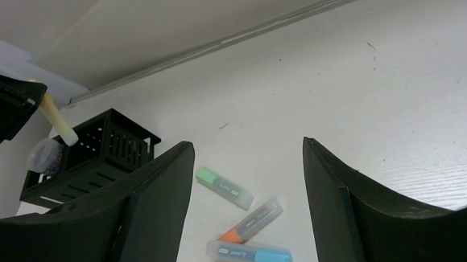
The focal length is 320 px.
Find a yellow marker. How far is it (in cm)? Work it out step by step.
Location: (58, 120)
Opposite edges: (42, 97), (73, 145)
Span in pixels = sqrt((73 - 42)^2 + (145 - 97)^2) = 57 px
Actual span: about 8.1 cm
Distance from the camera = focal length * actual span / span in pixels = 320 * 8.1 / 57 = 45.5 cm
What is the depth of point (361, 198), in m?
0.078
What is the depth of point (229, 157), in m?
0.537
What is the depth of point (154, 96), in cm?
72.3
